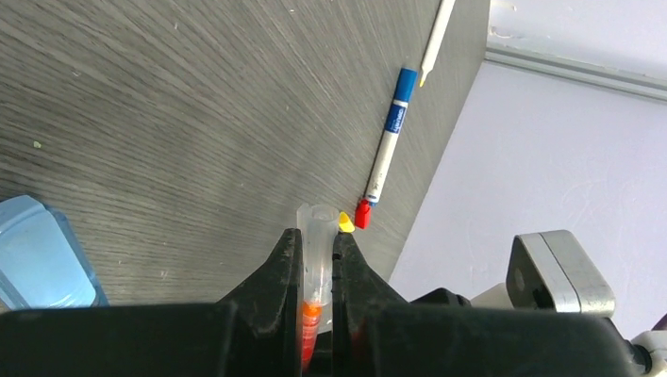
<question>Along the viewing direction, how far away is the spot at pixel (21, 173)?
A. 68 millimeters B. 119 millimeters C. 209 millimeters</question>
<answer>B. 119 millimeters</answer>
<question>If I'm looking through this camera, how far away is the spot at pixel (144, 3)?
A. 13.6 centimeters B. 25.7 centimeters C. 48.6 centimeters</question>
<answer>A. 13.6 centimeters</answer>
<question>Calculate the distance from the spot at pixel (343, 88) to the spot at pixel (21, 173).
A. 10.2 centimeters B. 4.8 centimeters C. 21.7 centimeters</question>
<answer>C. 21.7 centimeters</answer>
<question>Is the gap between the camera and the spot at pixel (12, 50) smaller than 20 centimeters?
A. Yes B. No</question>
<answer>A. Yes</answer>
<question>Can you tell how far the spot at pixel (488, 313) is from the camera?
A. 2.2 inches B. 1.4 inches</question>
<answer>B. 1.4 inches</answer>
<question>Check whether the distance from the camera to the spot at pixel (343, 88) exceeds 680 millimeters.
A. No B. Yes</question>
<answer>A. No</answer>
